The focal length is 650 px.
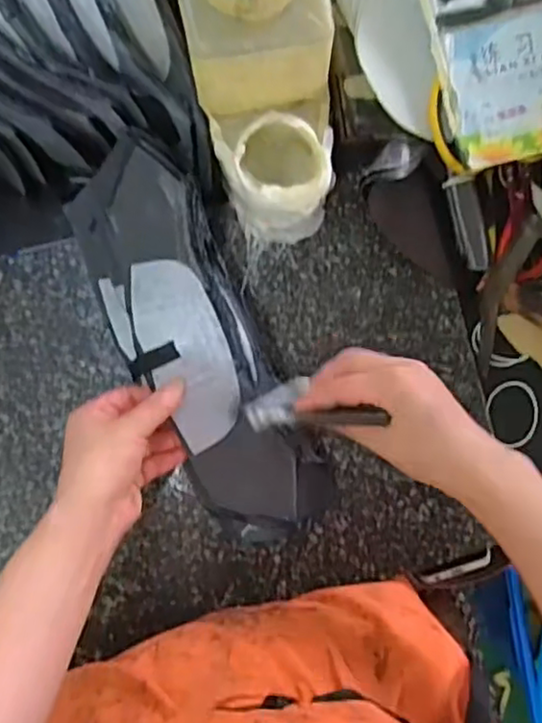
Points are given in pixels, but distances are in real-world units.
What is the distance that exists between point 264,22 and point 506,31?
19.6cm

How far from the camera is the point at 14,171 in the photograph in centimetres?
52.2

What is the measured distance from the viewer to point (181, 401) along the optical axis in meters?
0.49

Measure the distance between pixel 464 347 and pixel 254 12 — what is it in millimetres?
307

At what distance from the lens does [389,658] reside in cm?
42.8

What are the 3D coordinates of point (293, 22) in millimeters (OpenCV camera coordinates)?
(16, -230, 442)

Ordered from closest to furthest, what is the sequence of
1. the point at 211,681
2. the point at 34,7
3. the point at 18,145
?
the point at 211,681 → the point at 34,7 → the point at 18,145

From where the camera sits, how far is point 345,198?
553 mm

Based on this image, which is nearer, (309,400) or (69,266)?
(309,400)

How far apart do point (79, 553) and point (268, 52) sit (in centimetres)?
35.2

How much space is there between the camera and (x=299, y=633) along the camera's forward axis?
1.414ft

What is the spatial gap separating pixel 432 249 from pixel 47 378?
341mm

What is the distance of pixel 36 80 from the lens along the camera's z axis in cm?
47.3

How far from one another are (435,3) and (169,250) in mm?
276

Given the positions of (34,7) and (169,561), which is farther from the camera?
(169,561)

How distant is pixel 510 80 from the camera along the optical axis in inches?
19.67

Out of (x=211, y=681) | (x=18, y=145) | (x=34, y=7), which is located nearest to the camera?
(x=211, y=681)

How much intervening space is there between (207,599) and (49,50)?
17.21 inches

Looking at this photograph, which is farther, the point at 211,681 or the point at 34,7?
the point at 34,7

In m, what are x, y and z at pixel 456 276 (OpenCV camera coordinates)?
(0.162, -0.074, 0.557)

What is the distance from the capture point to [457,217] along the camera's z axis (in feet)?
1.80

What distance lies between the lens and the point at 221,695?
1.255ft

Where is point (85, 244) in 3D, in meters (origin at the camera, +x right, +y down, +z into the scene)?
(-0.151, -0.096, 0.543)
